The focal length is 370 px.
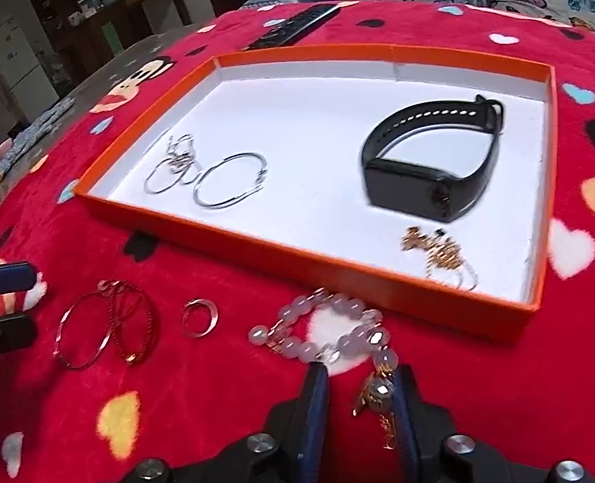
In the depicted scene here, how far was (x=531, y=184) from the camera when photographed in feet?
0.495

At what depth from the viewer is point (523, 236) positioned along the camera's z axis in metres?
0.135

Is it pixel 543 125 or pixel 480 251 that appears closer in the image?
pixel 480 251

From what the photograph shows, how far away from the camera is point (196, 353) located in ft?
0.491

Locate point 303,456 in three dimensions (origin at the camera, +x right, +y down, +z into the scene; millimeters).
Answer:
(0, 48, 72)

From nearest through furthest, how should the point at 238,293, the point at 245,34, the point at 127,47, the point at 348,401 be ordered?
the point at 348,401 < the point at 238,293 < the point at 245,34 < the point at 127,47

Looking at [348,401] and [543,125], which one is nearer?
[348,401]

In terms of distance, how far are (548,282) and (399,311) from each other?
0.065 meters

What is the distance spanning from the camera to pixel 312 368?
0.112 meters

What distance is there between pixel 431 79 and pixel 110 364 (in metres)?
0.268

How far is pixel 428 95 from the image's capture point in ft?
0.731

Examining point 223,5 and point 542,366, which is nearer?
point 542,366

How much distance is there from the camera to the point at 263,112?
0.868 feet

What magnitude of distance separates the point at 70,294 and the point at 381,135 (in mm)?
212

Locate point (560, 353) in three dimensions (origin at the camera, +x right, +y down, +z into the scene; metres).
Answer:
(0.096, 0.040, 0.103)

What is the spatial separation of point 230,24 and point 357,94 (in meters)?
0.375

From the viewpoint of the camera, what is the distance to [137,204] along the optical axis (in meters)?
0.241

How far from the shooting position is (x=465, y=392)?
0.107 meters

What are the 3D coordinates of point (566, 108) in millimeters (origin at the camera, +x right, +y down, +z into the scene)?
(180, -100, 189)

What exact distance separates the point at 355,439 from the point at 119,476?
10.7 centimetres

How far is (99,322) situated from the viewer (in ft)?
0.588

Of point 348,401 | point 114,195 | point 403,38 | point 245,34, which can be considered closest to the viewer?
point 348,401

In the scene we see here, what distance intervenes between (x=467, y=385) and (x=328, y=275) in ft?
0.210
